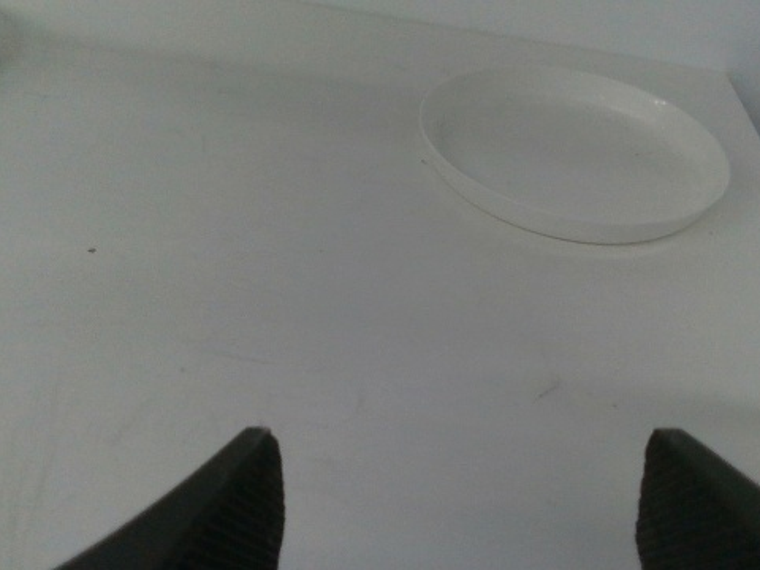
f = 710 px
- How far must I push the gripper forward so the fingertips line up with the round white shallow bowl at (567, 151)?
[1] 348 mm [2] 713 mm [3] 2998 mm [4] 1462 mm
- 1
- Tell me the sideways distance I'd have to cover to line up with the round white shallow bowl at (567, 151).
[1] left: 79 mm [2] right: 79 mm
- 2
